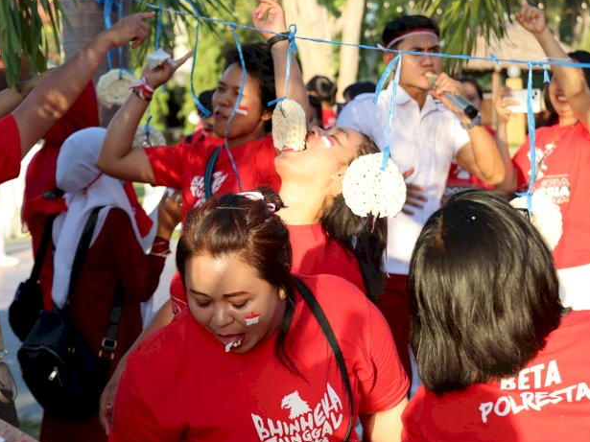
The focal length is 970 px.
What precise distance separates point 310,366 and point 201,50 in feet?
87.0

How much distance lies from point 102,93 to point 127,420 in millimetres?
2569

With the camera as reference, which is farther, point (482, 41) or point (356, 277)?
point (482, 41)

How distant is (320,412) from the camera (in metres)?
2.43

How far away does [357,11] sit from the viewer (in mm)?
18545

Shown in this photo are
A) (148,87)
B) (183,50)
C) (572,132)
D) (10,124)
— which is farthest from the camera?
(183,50)

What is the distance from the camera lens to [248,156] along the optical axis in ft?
12.6

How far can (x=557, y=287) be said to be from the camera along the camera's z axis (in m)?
2.03

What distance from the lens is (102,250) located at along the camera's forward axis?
13.4 feet

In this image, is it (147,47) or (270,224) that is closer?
(270,224)

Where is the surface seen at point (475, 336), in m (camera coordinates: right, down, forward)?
(0.37, 0.24, 2.01)

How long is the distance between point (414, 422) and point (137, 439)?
710 mm

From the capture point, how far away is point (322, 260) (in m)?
3.12

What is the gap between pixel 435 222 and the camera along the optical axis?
209 cm

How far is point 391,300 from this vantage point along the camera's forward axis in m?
4.15

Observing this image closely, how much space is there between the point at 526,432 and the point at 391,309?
2.15 metres

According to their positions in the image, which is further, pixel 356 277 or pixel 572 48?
pixel 572 48

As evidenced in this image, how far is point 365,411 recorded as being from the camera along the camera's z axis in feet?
8.84

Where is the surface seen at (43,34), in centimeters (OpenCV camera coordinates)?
(-104, -77, 405)

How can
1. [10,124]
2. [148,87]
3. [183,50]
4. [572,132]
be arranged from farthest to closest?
[183,50] → [572,132] → [148,87] → [10,124]

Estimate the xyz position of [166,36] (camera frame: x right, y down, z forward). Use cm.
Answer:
(-70, -101, 534)

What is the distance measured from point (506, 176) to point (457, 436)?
2799 millimetres

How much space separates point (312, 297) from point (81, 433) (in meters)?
2.05
